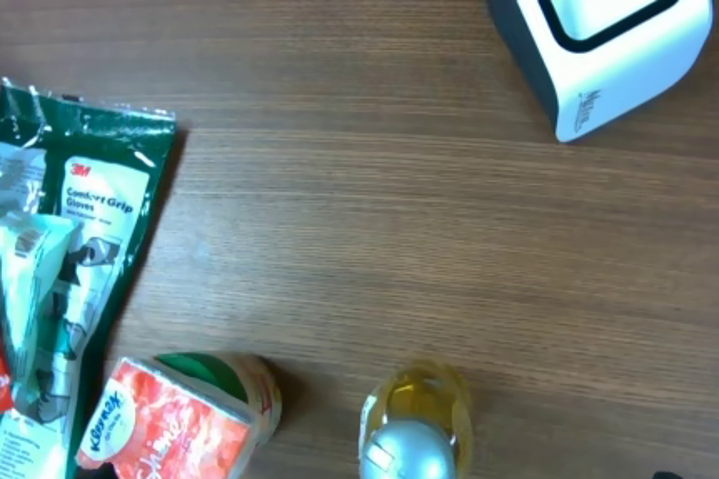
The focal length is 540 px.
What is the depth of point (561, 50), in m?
0.275
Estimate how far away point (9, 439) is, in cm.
35.9
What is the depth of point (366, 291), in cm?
34.6
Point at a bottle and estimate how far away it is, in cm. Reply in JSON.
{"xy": [414, 443], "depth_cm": 17.3}
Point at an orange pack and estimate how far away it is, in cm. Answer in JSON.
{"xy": [174, 433], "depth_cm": 24.1}
